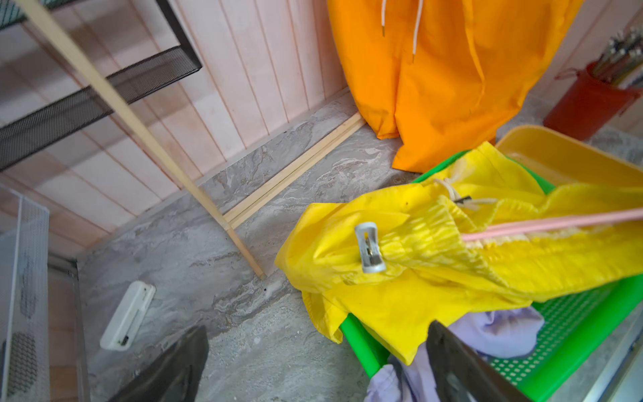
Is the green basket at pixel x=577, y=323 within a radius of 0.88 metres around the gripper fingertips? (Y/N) Y.
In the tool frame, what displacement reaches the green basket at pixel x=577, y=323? Right 0.307 metres; down 0.146 metres; forward 0.115 metres.
